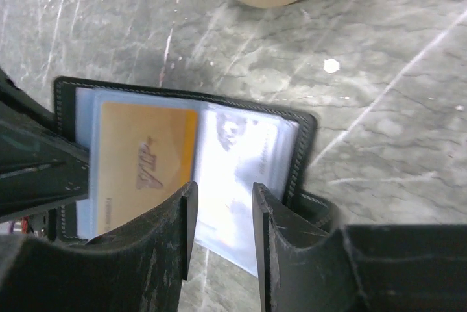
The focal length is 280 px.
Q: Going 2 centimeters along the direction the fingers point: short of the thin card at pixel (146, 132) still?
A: Yep.
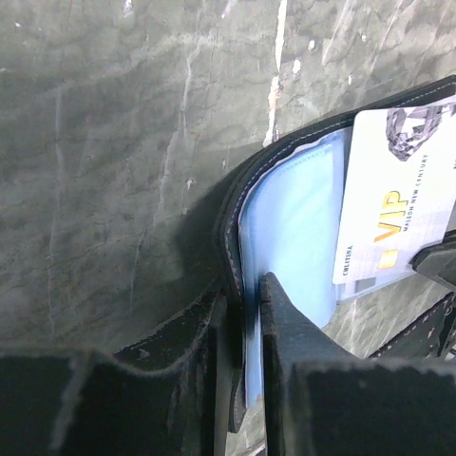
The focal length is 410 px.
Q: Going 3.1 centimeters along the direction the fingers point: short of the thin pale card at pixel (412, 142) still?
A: Yep.
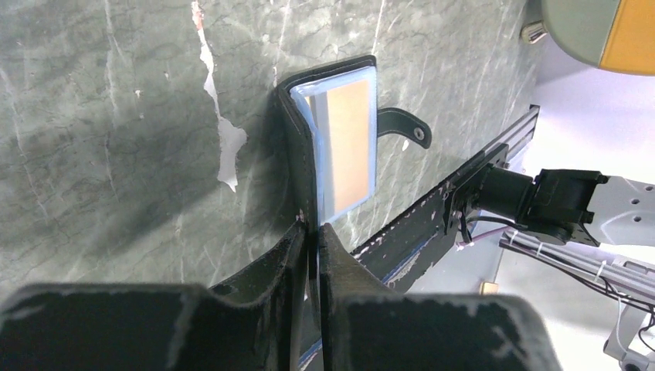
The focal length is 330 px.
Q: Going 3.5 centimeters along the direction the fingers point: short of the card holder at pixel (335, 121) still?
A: Yep.
